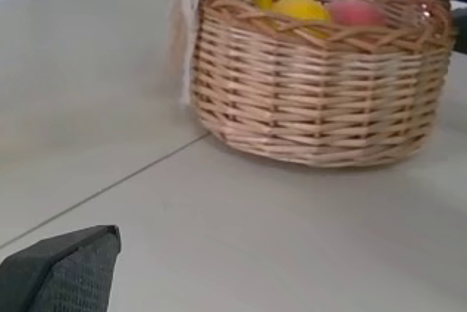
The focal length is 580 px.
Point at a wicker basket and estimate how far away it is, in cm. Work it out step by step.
Pixel: (316, 93)
Opposite edges: (195, 53), (443, 82)
Size in the image = √((443 - 195)² + (82 - 53)²) = 250 px
Real size ≈ 18.1 cm
Depth = focal length · real size / size in the image = 580 · 18.1 / 250 = 42.0 cm
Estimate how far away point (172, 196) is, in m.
0.393
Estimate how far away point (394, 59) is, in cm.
38.0
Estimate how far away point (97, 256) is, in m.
0.095
